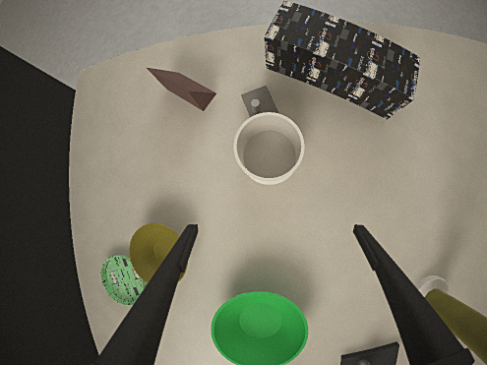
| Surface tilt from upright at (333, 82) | 0° |
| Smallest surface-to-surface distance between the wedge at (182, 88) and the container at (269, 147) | 9 centimetres |
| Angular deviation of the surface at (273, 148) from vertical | 90° |
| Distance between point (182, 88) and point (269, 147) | 16 centimetres |
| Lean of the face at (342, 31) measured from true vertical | 90° |
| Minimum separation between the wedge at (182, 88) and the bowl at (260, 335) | 29 centimetres |
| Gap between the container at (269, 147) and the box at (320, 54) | 10 centimetres |
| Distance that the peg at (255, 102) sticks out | 4 centimetres |
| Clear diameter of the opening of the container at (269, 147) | 8 centimetres |
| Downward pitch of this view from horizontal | 82° |
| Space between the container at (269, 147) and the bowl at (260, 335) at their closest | 16 centimetres |
